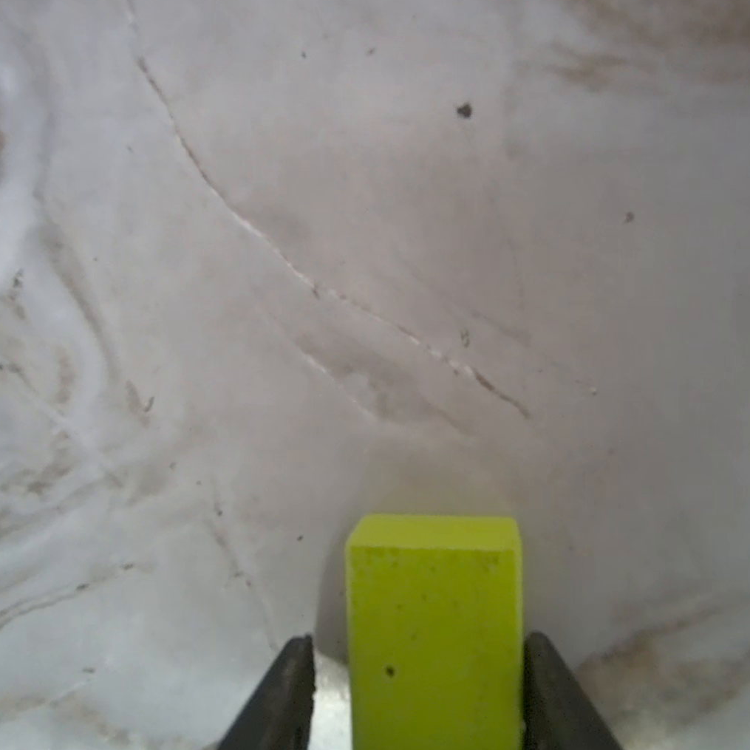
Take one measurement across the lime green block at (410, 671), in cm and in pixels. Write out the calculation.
Real size ≈ 2.8 cm
Opposite edges: (350, 673), (520, 670)
Apparent size = √((520 − 350)² + (673 − 670)²) = 170 px
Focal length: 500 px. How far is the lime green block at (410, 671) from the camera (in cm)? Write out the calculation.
Distance from the camera = focal length × real size / apparent size = 500 × 2.8 / 170 = 8.2 cm
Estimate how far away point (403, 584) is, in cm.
8.1
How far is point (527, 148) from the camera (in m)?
0.090
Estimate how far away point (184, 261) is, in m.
0.100
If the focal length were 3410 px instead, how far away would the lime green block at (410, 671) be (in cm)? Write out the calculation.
Distance from the camera = focal length × real size / apparent size = 3410 × 2.8 / 170 = 56.2 cm
